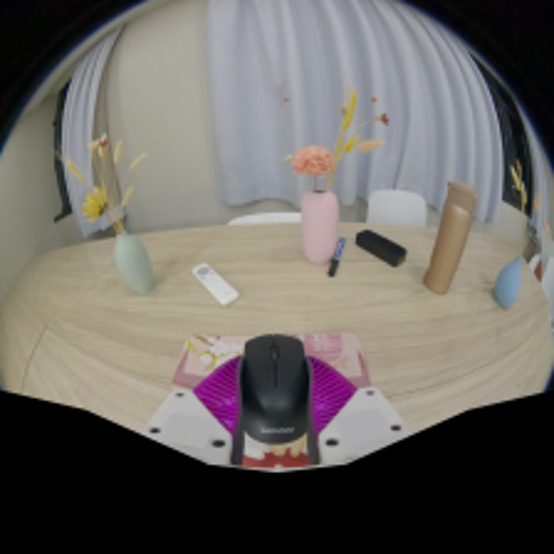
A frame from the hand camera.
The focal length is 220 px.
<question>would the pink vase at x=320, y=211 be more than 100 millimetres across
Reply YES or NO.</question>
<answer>NO</answer>
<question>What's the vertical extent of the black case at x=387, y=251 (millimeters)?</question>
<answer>33</answer>
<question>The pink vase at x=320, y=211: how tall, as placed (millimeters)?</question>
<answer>142</answer>
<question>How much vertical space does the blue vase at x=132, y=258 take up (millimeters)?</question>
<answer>127</answer>
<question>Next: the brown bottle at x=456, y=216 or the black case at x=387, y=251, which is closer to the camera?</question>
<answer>brown bottle</answer>
